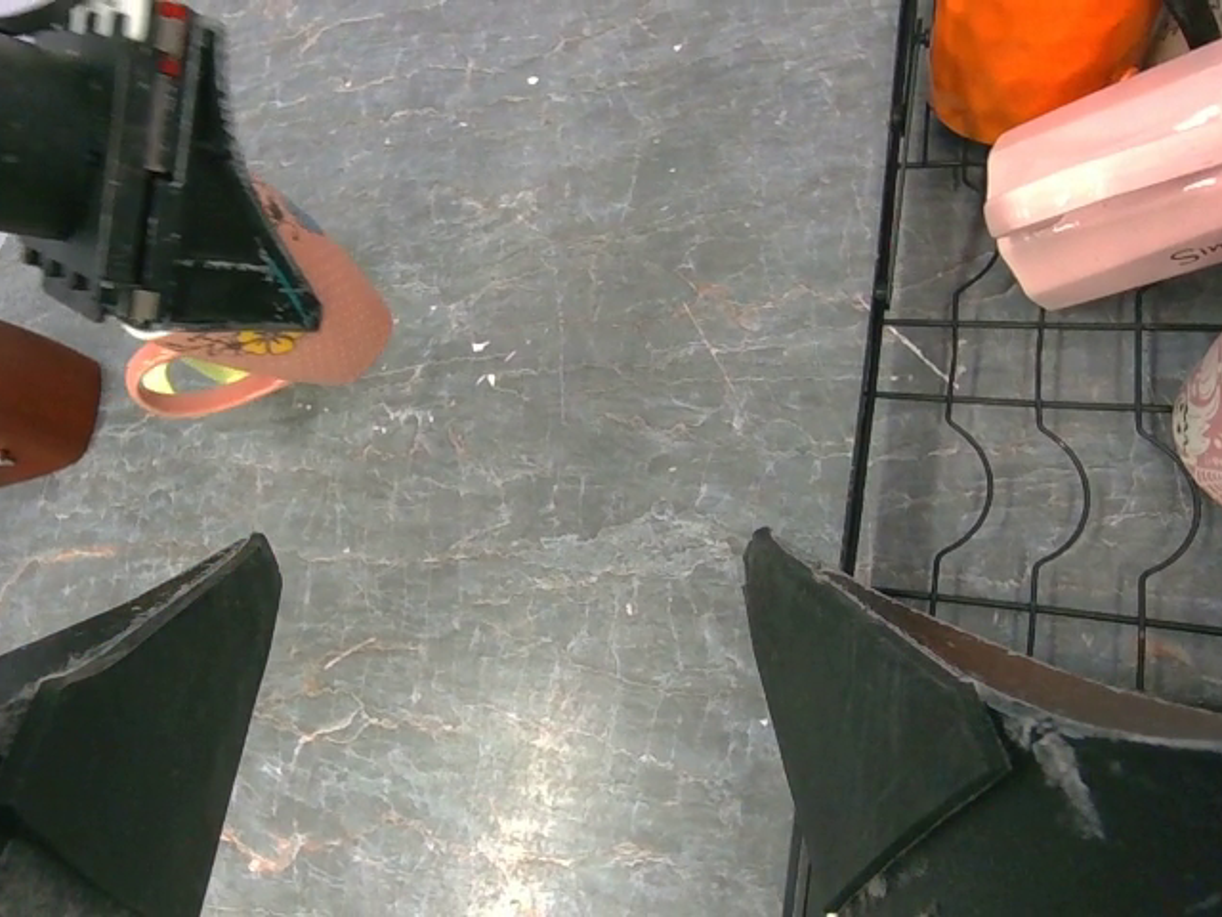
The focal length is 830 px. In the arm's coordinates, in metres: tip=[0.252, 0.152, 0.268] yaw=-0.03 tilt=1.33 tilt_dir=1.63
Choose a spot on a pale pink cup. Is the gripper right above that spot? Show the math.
Pale pink cup: pixel (1165, 180)
Spot straight below the gripper: (717, 719)
Gap right in the picture ≈ 0.187 m
Gap up in the picture ≈ 0.160 m
Picture right, in the arm's axes = (cos(yaw), sin(yaw)) = (cos(-0.03), sin(-0.03)) = (1.000, -0.030)
Picture up, in the arm's axes = (-sin(yaw), cos(yaw)) = (0.030, 1.000)
Move = gap right × picture right + gap up × picture up = 0.187 × (1.000, -0.030) + 0.160 × (0.030, 1.000) = (0.192, 0.154) m
New position = tip + move = (0.252, 0.152) + (0.192, 0.154) = (0.444, 0.306) m
Length of the move = √(0.192² + 0.154²) = 0.246 m
Lined up (within 0.02 m)? 0.246 ≥ 0.02, so no
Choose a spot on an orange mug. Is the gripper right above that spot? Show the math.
Orange mug: pixel (254, 362)
Spot straight below the gripper: (717, 719)
Gap right in the picture ≈ -0.158 m
Gap up in the picture ≈ 0.137 m
Picture right, in the arm's axes = (cos(yaw), sin(yaw)) = (cos(-0.03), sin(-0.03)) = (1.000, -0.030)
Picture up, in the arm's axes = (-sin(yaw), cos(yaw)) = (0.030, 1.000)
Move = gap right × picture right + gap up × picture up = -0.158 × (1.000, -0.030) + 0.137 × (0.030, 1.000) = (-0.154, 0.142) m
New position = tip + move = (0.252, 0.152) + (-0.154, 0.142) = (0.098, 0.294) m
Length of the move = √((-0.154)² + 0.142²) = 0.209 m
Lined up (within 0.02 m)? 0.209 ≥ 0.02, so no
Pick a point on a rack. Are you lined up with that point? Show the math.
Rack: pixel (1035, 526)
Spot straight below the gripper: (717, 719)
Gap right in the picture ≈ 0.139 m
Gap up in the picture ≈ 0.067 m
Picture right, in the arm's axes = (cos(yaw), sin(yaw)) = (cos(-0.03), sin(-0.03)) = (1.000, -0.030)
Picture up, in the arm's axes = (-sin(yaw), cos(yaw)) = (0.030, 1.000)
Move = gap right × picture right + gap up × picture up = 0.139 × (1.000, -0.030) + 0.067 × (0.030, 1.000) = (0.141, 0.063) m
New position = tip + move = (0.252, 0.152) + (0.141, 0.063) = (0.393, 0.215) m
Length of the move = √(0.141² + 0.063²) = 0.154 m
Lined up (within 0.02 m)? 0.154 ≥ 0.02, so no
